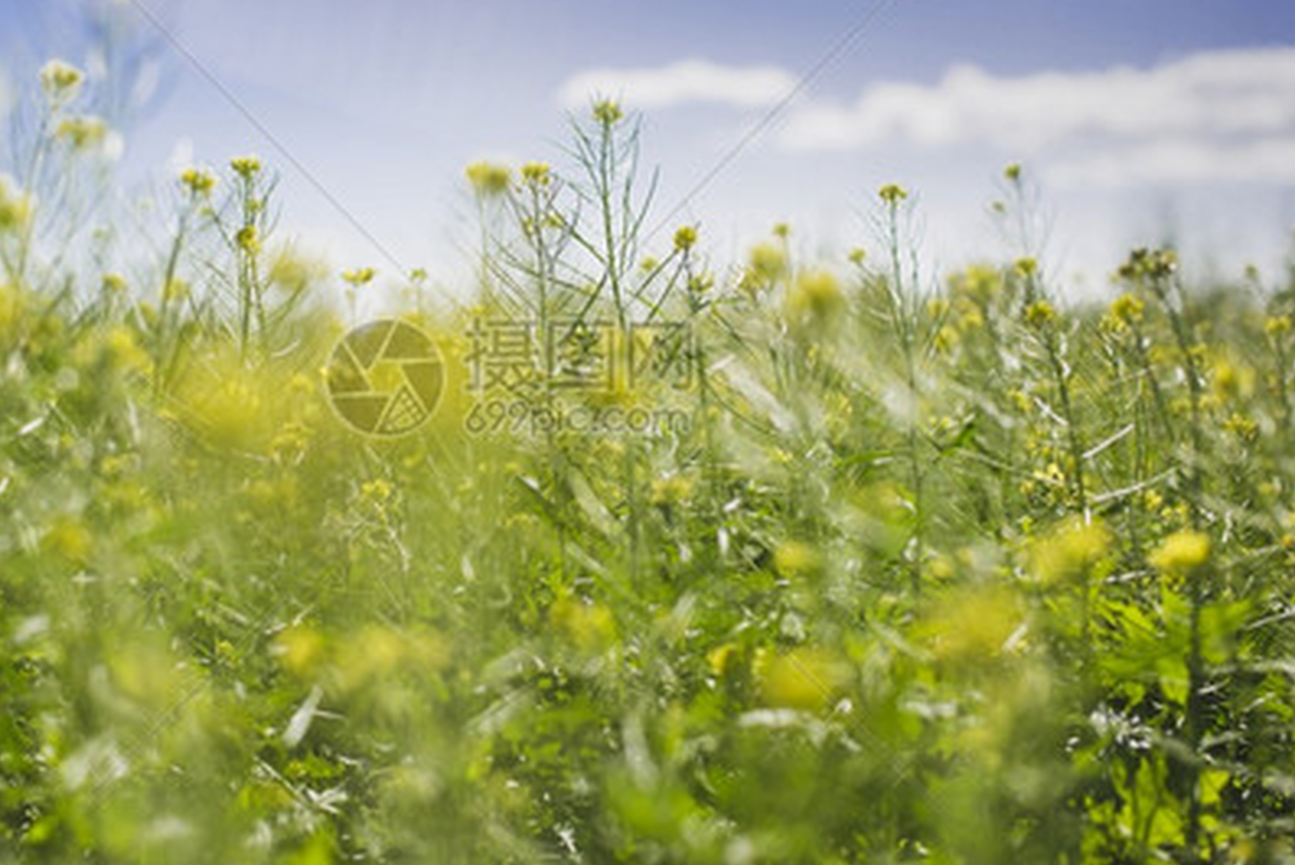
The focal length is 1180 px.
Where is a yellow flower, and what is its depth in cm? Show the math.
Position in the image: (973, 625)
Edge pixels: (924, 631), (1022, 615)
Size in the image = √((1022 − 924)² + (631 − 615)²) = 99 px
Real size ≈ 3.5 cm
Distance from the camera = focal length × real size ÷ size in the image = 1180 × 3.5 ÷ 99 = 41.7 cm
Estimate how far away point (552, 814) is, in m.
0.463
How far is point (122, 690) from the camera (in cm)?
41.2
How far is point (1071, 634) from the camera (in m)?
0.498
